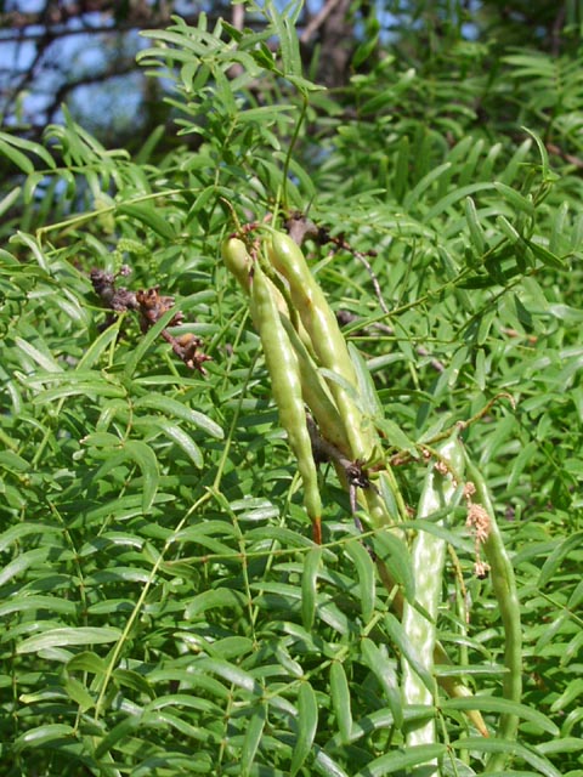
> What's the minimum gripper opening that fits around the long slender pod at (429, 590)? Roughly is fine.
Approx. 1 cm.
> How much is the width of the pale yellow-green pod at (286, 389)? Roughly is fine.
Approx. 1 cm.
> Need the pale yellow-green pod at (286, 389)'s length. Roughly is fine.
Approx. 12 cm.
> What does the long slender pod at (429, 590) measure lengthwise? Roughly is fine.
Approx. 14 cm.
